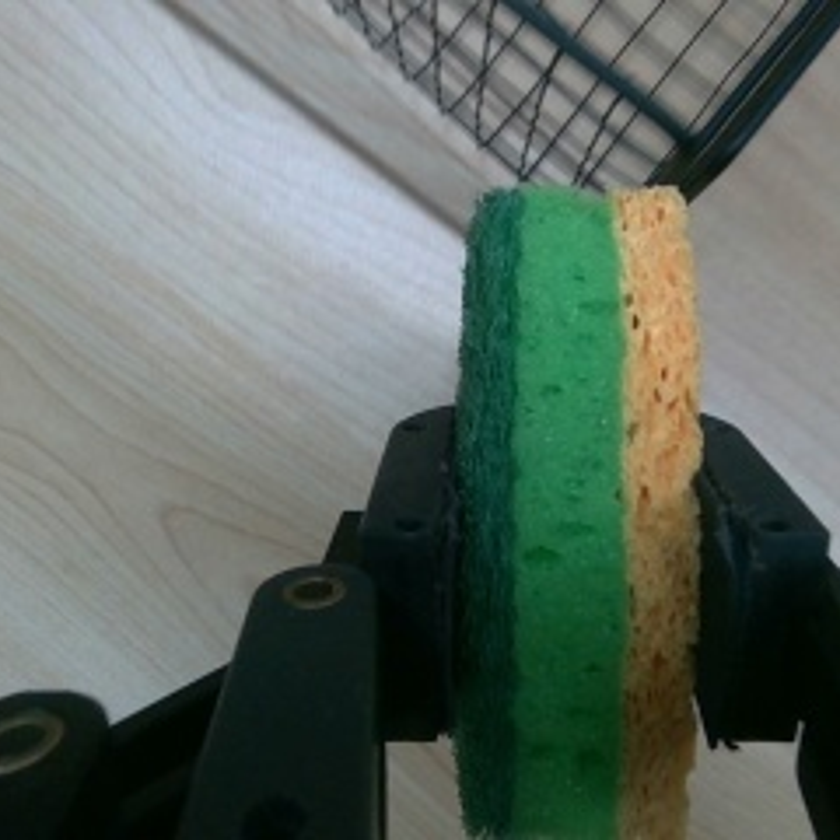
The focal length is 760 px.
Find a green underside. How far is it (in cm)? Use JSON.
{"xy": [540, 320], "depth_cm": 8.0}
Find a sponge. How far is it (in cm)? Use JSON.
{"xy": [575, 393], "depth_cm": 7.9}
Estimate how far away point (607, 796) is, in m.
0.078
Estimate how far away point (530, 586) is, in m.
0.077
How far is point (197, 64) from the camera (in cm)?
19.5
